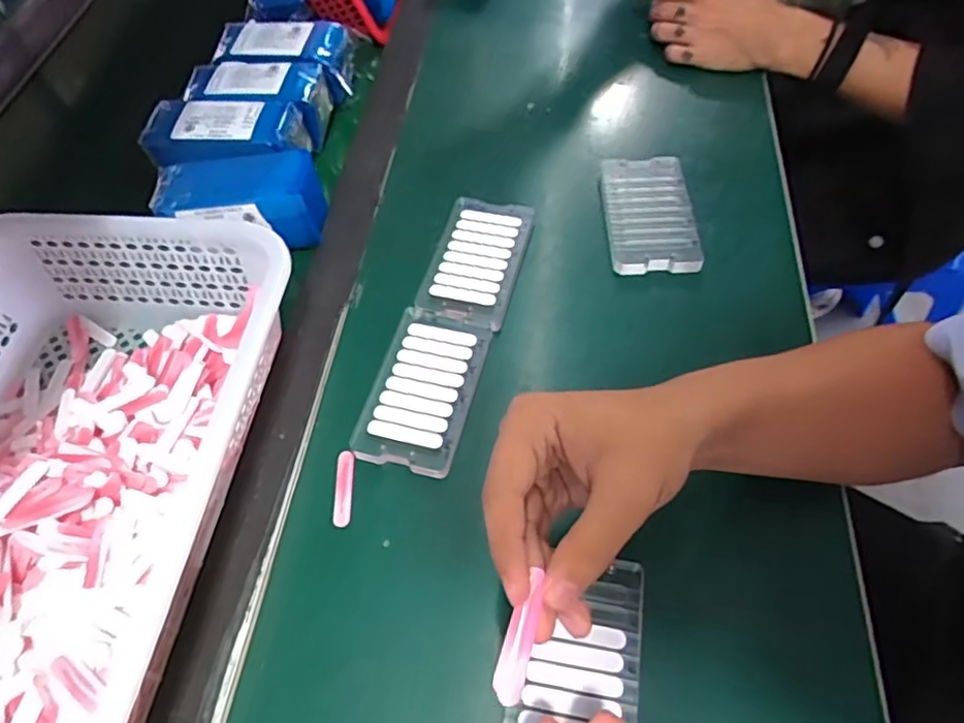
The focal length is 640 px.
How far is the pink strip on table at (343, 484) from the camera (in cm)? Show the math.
Edges: (347, 450), (340, 528)
Real size ≈ 5.1 cm
Size in the image = √((347 − 340)² + (528 − 450)²) = 78 px
Distance from the camera = focal length × real size ÷ size in the image = 640 × 5.1 ÷ 78 = 41.8 cm
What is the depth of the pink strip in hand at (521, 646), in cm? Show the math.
Edges: (537, 567), (502, 706)
Real size ≈ 5.9 cm
Size in the image = √((537 − 502)² + (706 − 567)²) = 143 px
Distance from the camera = focal length × real size ÷ size in the image = 640 × 5.9 ÷ 143 = 26.4 cm
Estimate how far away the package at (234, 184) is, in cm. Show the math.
Edges: (159, 170), (327, 212)
Real size ≈ 14.5 cm
Size in the image = √((327 − 159)² + (212 − 170)²) = 173 px
Distance from the camera = focal length × real size ÷ size in the image = 640 × 14.5 ÷ 173 = 53.6 cm
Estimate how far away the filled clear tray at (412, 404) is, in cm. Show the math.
Edges: (445, 313), (397, 465)
Real size ≈ 11.1 cm
Size in the image = √((445 − 397)² + (465 − 313)²) = 159 px
Distance from the camera = focal length × real size ÷ size in the image = 640 × 11.1 ÷ 159 = 44.7 cm
